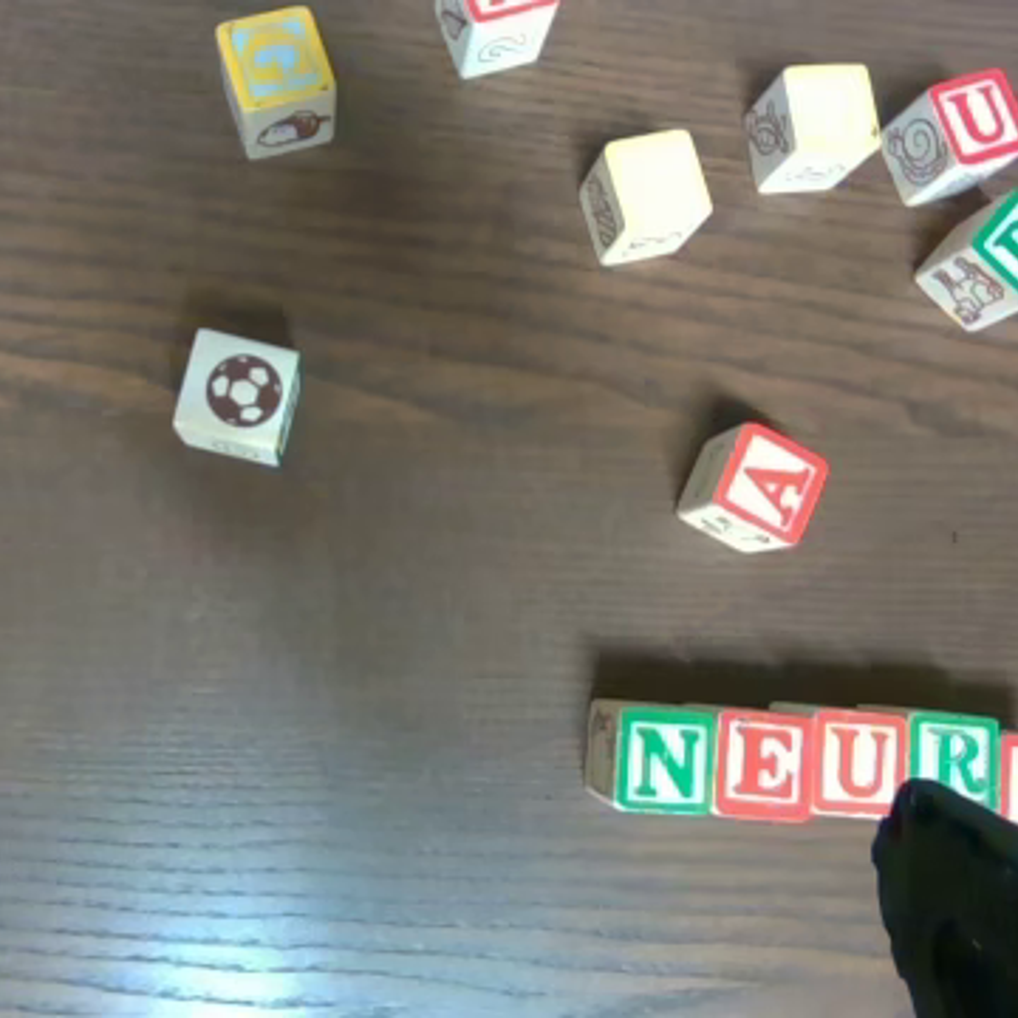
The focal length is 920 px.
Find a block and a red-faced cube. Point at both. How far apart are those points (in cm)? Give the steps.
Block: at (270, 46), depth ~ 27.8 cm
Red-faced cube: at (747, 504), depth ~ 27.7 cm
Offset across the image ~ 20.1 cm
Depth offset = 27.8 - 27.7 = 0.1 cm
Total distance = sqrt(offset across the image**2 + depth offset**2) = sqrt(20.1**2 + 0.1**2) = 20.1 cm
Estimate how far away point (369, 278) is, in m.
0.30
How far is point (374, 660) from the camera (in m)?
0.29
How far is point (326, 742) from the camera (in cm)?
28.3
